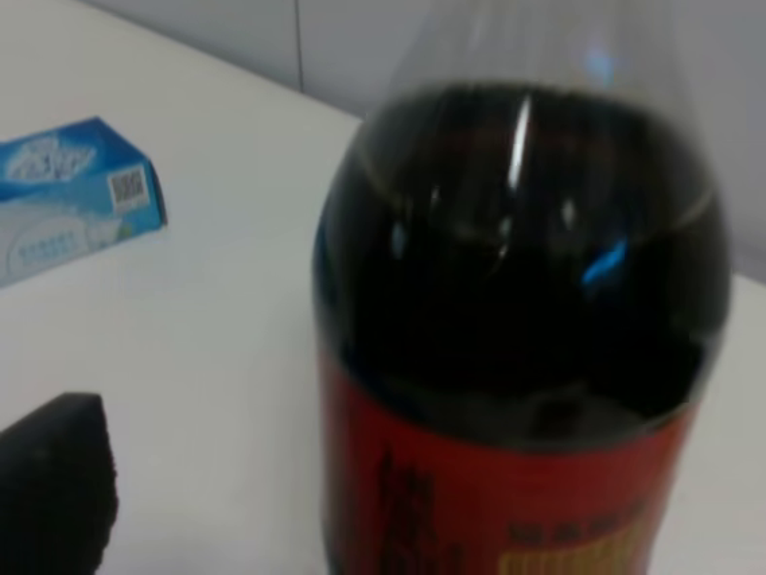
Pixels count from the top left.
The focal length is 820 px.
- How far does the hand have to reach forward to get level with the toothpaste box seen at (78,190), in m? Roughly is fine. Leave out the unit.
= 0.27
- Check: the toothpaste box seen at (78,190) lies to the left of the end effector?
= Yes.
